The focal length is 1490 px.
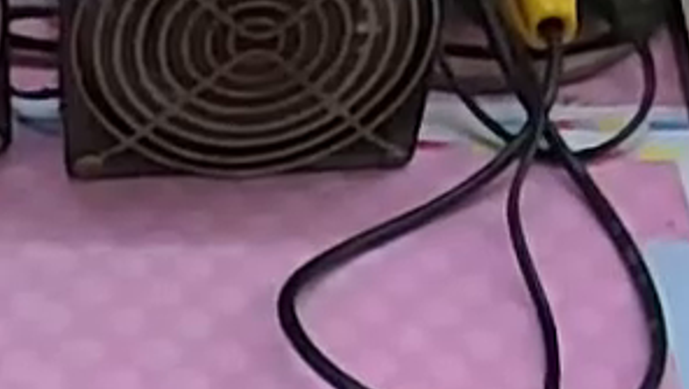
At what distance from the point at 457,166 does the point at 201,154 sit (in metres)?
0.09

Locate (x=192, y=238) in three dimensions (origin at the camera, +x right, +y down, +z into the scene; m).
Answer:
(-0.049, 0.014, 0.482)

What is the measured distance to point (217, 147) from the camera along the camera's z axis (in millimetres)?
490

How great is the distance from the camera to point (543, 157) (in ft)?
1.69

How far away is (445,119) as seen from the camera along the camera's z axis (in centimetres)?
52.7

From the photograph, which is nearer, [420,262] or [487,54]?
[420,262]

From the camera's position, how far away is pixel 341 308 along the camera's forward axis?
1.527 feet

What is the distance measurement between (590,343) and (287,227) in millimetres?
104

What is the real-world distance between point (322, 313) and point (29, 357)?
0.09 meters

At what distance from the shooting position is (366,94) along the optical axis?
0.49 metres

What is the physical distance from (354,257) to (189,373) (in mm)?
74

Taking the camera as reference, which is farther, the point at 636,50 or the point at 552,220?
the point at 636,50

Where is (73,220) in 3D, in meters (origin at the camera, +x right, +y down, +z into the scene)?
(-0.088, 0.008, 0.481)

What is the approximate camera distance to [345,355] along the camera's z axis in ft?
1.48

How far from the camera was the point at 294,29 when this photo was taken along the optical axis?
46.1 cm

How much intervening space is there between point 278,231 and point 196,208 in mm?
28

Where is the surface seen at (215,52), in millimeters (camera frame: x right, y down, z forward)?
(-40, -44, 463)

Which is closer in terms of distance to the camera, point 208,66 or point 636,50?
point 208,66

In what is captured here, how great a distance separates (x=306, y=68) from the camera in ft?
1.55

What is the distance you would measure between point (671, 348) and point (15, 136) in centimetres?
22.4

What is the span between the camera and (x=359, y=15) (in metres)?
0.46
